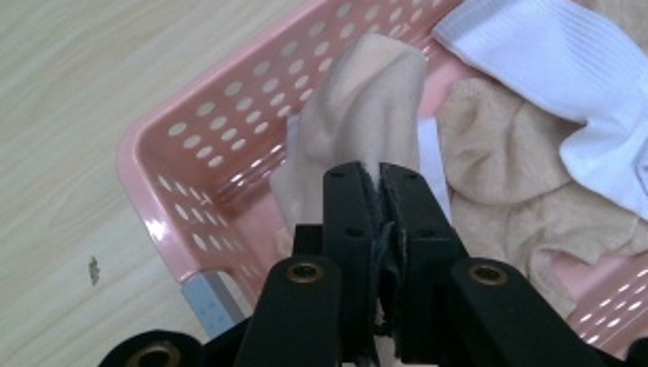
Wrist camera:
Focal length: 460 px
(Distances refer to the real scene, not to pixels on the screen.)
* **Euclidean point <24, 138>–point <216, 144>:** 14.5 cm
* **point <100, 199> / point <1, 146> distance:** 7.8 cm
* **line length point <621, 5> to point <60, 235>:** 34.4 cm
* **greater camera distance (point <1, 146>, point <621, 5>):** point <1, 146>
* **point <216, 144> depth:** 23.0 cm
* **point <60, 235> z distance from camera:** 27.1 cm
* **camera depth of point <100, 199>:** 27.2 cm
* **distance camera to point <24, 138>:** 28.7 cm
